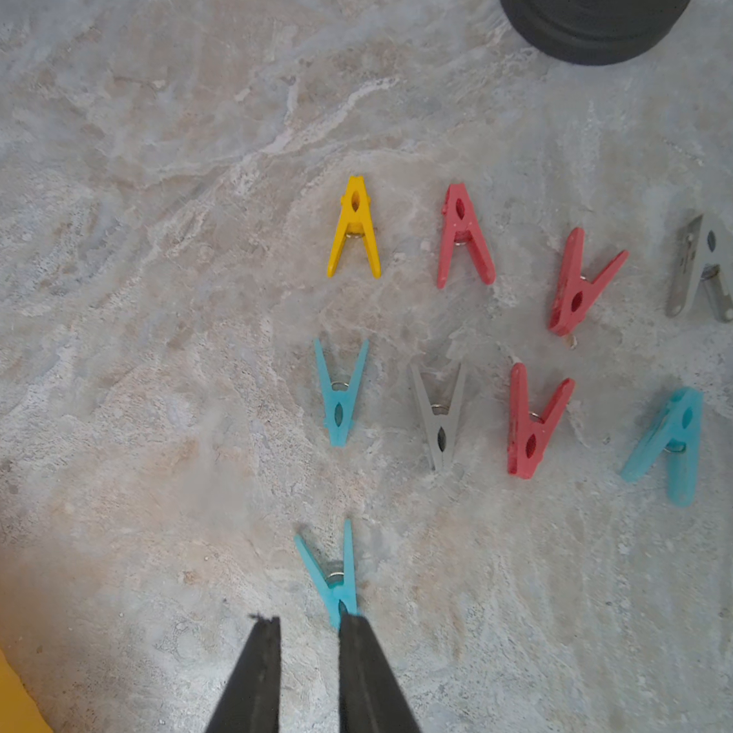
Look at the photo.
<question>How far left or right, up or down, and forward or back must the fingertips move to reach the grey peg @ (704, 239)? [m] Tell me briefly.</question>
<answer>0.210m right, 0.050m up and 0.180m forward in the gripper frame.</answer>
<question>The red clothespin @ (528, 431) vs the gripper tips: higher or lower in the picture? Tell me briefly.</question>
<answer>The red clothespin @ (528, 431) is higher in the picture.</answer>
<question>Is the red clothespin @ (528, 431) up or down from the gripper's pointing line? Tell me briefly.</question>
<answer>The gripper should go down.</answer>
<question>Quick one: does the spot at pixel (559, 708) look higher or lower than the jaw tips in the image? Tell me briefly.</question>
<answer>In the image, the spot at pixel (559, 708) appears lower than the jaw tips.</answer>
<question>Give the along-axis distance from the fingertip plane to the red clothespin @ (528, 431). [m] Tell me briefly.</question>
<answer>0.129m or so.</answer>
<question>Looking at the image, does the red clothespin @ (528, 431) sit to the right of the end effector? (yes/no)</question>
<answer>Yes</answer>
